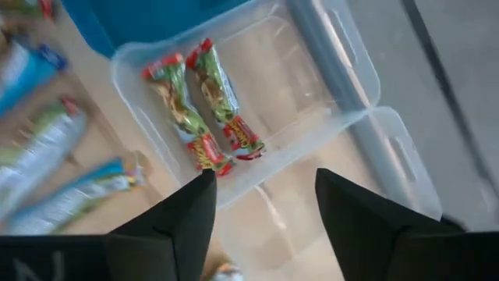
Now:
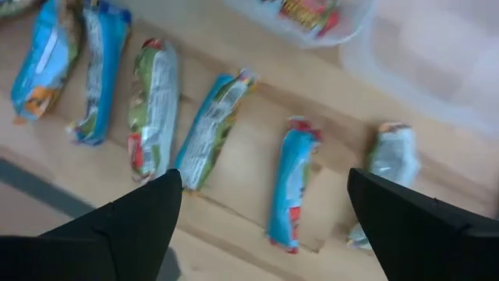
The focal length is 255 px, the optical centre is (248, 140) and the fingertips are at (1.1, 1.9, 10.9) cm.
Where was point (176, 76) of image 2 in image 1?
[73, 141]
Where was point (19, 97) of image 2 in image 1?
out of view
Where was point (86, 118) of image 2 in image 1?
out of view
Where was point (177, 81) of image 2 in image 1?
[71, 145]
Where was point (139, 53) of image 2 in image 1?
[50, 103]
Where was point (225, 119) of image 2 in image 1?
[96, 199]
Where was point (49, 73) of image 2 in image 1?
out of view
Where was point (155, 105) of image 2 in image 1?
[33, 153]
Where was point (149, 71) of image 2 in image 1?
[47, 125]
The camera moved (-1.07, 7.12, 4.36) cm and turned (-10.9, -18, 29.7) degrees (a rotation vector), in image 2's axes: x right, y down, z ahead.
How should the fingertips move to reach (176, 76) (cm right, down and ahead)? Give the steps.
Same point in image 1: (73, 141)
Lens distortion: small
Corrected for the turn = (73, 141) rotated by (10.9, 18, -29.7) degrees = (179, 153)
Parallax in y = 153 − 76 = 77 px
Pixels from centre = 153 − 140 = 13 px
Depth = (focal length × move down − pixels from centre × move ahead) / parallax = (255 × 7.12 − 13 × 4.36) / 77 = (1815.6 − 56.68) / 77 = 1758.92 / 77 = 22.8 cm
Right of the camera = (x − centre x) × depth / focal length = (176 − 248) × 22.8 / 255 = -6.4 cm
Down from the camera = (y − centre y) × depth / focal length = (76 − 140) × 22.8 / 255 = -5.7 cm
From the fingertips = (right, down, depth) − fingertips = (-6.4, -5.7, 22.8) − (1.1, 1.9, 10.9) = (-7.5, -7.6, 11.9) cm
Between the fingers? no
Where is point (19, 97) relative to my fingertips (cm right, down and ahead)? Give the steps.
Same point in image 1: out of view, so can't triangulate
Depth by eye ≈ 22.0 cm
Right of the camera ≈ -20.0 cm
Down from the camera ≈ -3.8 cm
From the fingertips = (right, down, depth) − fingertips = (-20.0, -3.8, 22.0) − (1.1, 1.9, 10.9) = (-21.1, -5.7, 11.1) cm
Between the fingers? no
